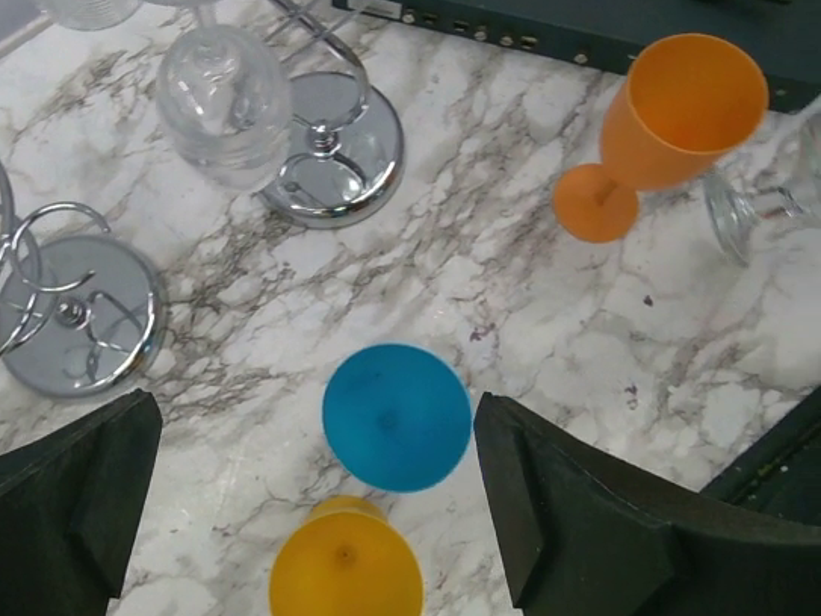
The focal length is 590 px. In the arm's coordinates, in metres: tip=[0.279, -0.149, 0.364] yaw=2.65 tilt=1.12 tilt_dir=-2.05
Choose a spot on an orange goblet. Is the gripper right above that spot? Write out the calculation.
Orange goblet: pixel (691, 99)
Where the gripper would land: (338, 447)
Offset right in the picture ≈ 0.242 m
Offset up in the picture ≈ 0.234 m
Picture right, in the arm's axes = (cos(yaw), sin(yaw)) = (cos(2.65), sin(2.65)) = (-0.882, 0.472)
Picture up, in the arm's axes = (-sin(yaw), cos(yaw)) = (-0.472, -0.882)
Move = offset right × picture right + offset up × picture up = 0.242 × (-0.882, 0.472) + 0.234 × (-0.472, -0.882) = (-0.324, -0.092) m
Goal = tip + move = (0.279, -0.149) + (-0.324, -0.092) = (-0.045, -0.241) m
Distance to move = √((-0.324)² + (-0.092)²) = 0.337 m
Lined up (within 0.02 m)? 0.337 ≥ 0.02, so no
